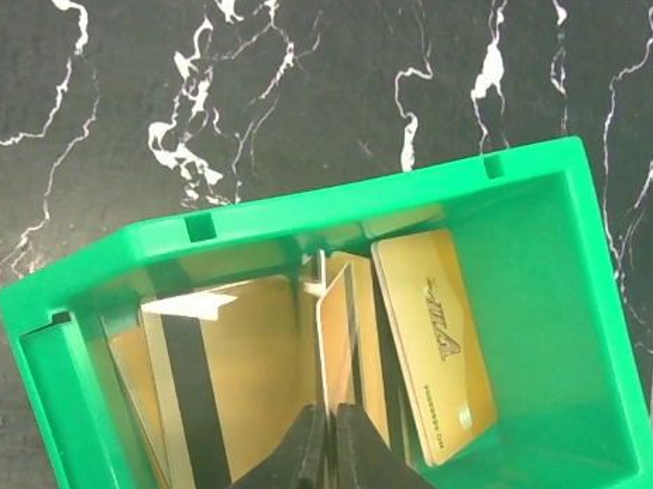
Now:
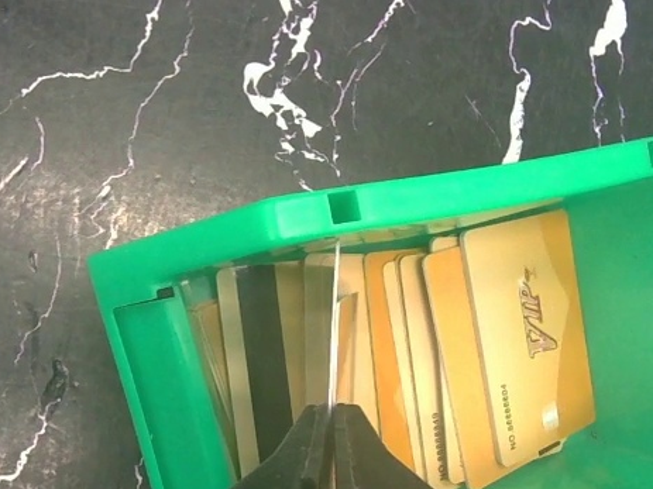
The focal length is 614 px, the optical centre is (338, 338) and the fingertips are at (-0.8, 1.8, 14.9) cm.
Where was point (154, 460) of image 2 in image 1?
[66, 482]
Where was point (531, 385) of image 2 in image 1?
[446, 386]
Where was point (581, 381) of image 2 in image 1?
[482, 382]
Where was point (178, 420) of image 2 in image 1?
[85, 442]
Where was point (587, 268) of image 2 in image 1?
[472, 278]
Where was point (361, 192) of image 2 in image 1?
[217, 214]
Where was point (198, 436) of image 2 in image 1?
[105, 457]
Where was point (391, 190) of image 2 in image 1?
[245, 211]
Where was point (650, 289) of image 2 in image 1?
[525, 294]
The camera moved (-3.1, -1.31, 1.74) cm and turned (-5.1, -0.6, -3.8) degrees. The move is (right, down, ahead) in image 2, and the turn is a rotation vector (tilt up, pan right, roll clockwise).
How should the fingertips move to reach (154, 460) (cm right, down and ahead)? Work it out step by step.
Same point in image 1: (66, 482)
Lens distortion: small
Corrected for the turn = (66, 482) rotated by (5.1, 0.6, 3.8) degrees = (71, 407)
Parallax in x = 71 − 154 = -83 px
Pixels from centre = 71 − 338 = -267 px
Depth = (focal length × move right − pixels from centre × move ahead) / parallax = (614 × (-3.1) − (-267) × 1.74) / (-83) = (-1903.4 − (-464.58)) / (-83) = -1438.82 / (-83) = 17.3 cm
Right of the camera = (x − centre x) × depth / focal length = (154 − 338) × 17.3 / 614 = -5.2 cm
Down from the camera = (y − centre y) × depth / focal length = (460 − 338) × 17.3 / 614 = 3.4 cm
Offset = (right, down, depth) − fingertips = (-5.2, 3.4, 17.3) − (-0.8, 1.8, 14.9) = (-4.4, 1.6, 2.4) cm
Between the fingers? no
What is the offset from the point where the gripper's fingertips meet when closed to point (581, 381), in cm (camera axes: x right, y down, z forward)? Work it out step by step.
Same point in image 1: (482, 382)
Lens distortion: small
Corrected for the turn = (482, 382) rotated by (5.1, 0.6, 3.8) degrees = (487, 337)
Parallax in x = 487 − 581 = -94 px
Pixels from centre = 487 − 338 = 149 px
Depth = (focal length × move right − pixels from centre × move ahead) / parallax = (614 × (-3.1) − 149 × 1.74) / (-94) = (-1903.4 − 259.26) / (-94) = -2162.66 / (-94) = 23.0 cm
Right of the camera = (x − centre x) × depth / focal length = (581 − 338) × 23.0 / 614 = 9.1 cm
Down from the camera = (y − centre y) × depth / focal length = (381 − 338) × 23.0 / 614 = 1.6 cm
Offset = (right, down, depth) − fingertips = (9.1, 1.6, 23.0) − (-0.8, 1.8, 14.9) = (9.9, -0.2, 8.1) cm
Between the fingers? no
